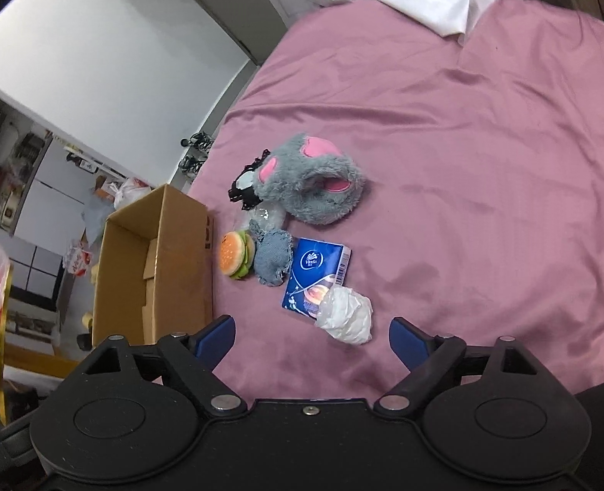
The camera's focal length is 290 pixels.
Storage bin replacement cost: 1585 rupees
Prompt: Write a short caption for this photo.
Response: Gripper above assorted items on a bed

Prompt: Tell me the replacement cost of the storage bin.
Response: The storage bin's replacement cost is 1585 rupees.

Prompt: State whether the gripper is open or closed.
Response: The gripper is open, with its two jaws spread wide apart.

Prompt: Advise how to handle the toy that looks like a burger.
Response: Grip it gently around its sides so it isn't squashed or dropped.

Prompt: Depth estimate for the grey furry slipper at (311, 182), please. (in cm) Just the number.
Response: 24.1

